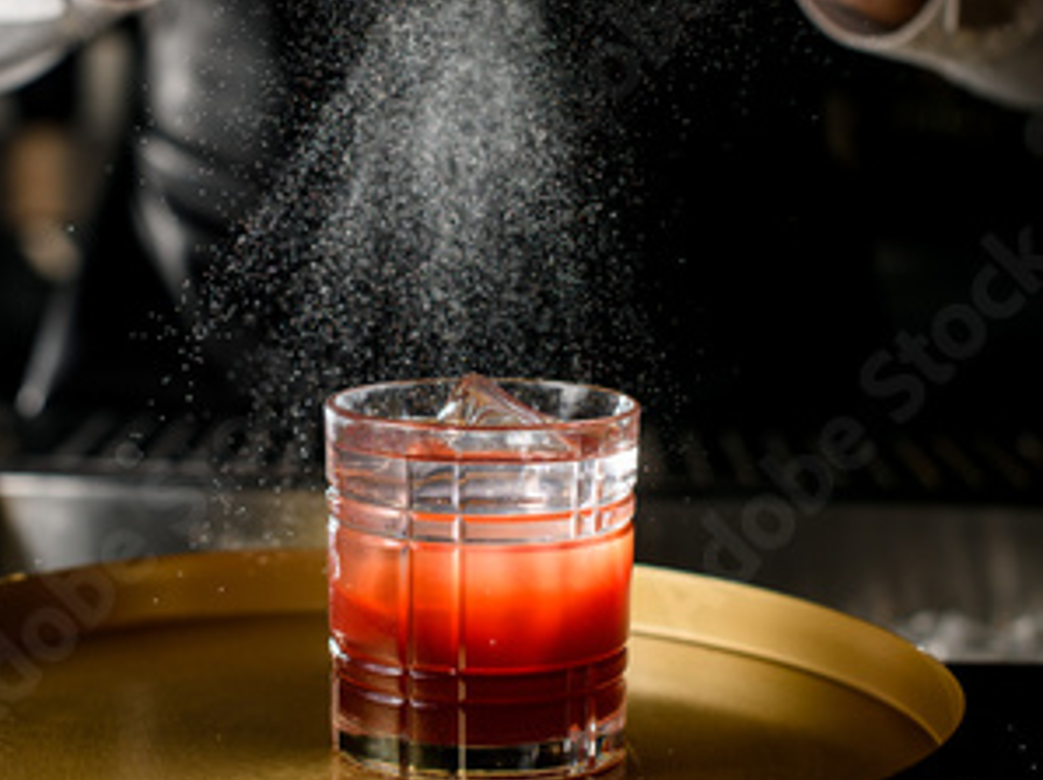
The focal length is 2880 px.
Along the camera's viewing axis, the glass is 668 mm out.
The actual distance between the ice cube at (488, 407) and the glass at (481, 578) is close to 49 mm.
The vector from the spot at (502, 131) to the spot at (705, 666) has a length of 184 mm.
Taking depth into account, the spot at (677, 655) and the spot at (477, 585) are 90 mm apart.
